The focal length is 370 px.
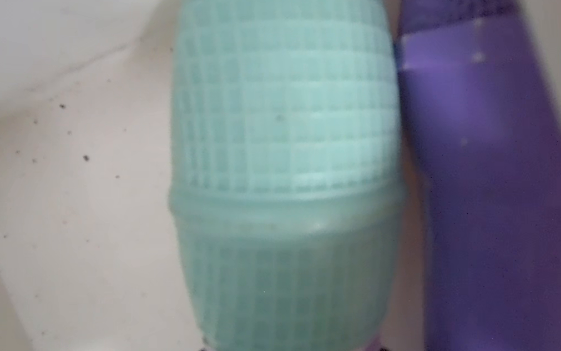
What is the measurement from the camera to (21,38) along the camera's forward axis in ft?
0.199

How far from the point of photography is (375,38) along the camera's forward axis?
2.17 inches

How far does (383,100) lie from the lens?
0.056 meters

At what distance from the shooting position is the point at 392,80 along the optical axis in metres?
0.058

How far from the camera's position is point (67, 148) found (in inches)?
4.01

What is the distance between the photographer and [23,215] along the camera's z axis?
107 millimetres

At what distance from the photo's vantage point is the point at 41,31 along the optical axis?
0.061m
